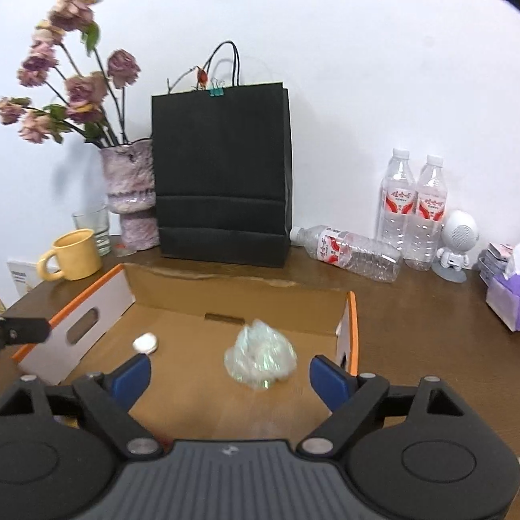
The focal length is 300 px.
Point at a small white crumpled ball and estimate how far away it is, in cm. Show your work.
Pixel: (145, 343)
Endpoints: (134, 350), (157, 338)
Size in the image = √((157 − 134)² + (350 − 338)²) = 26 px
Actual size ≈ 3.3 cm
Distance from the camera = focal length × actual size ÷ size in the image = 300 × 3.3 ÷ 26 = 38.1 cm
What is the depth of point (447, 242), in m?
0.464
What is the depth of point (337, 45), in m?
0.388
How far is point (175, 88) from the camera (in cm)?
48.6
